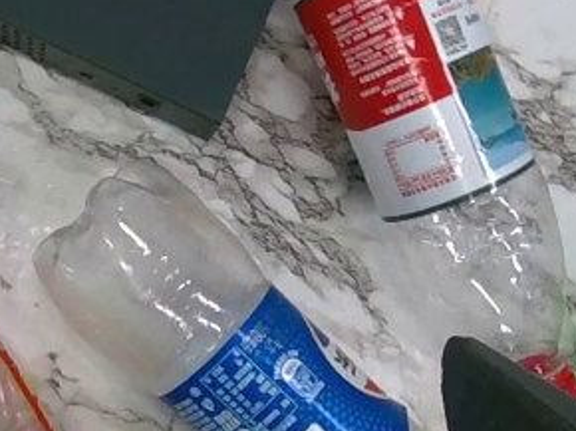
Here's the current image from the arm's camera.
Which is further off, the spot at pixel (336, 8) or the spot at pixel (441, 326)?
The spot at pixel (441, 326)
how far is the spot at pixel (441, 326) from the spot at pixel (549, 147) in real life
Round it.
0.11 metres
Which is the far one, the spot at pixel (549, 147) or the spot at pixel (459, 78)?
The spot at pixel (549, 147)
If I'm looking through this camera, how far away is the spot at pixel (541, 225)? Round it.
0.30 metres
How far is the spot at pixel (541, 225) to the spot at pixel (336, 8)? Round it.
0.11 metres
